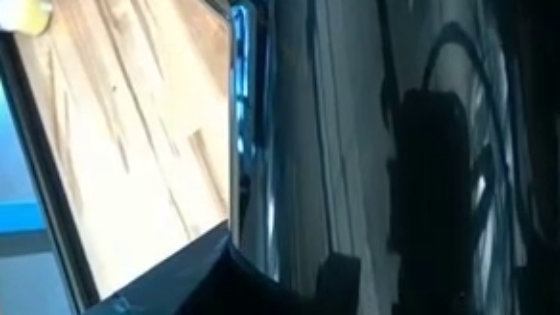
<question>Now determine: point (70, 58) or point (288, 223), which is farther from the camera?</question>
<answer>Point (70, 58)</answer>
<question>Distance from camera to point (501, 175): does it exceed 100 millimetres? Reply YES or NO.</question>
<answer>NO</answer>
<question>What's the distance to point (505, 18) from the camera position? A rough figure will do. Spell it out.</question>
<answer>Seventy-one millimetres</answer>
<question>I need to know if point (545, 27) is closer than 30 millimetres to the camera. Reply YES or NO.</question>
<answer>NO</answer>
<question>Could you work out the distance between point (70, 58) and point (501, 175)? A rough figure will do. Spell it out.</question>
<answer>Six hundred sixty-eight millimetres</answer>
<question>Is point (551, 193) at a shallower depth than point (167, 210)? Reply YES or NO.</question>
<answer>YES</answer>
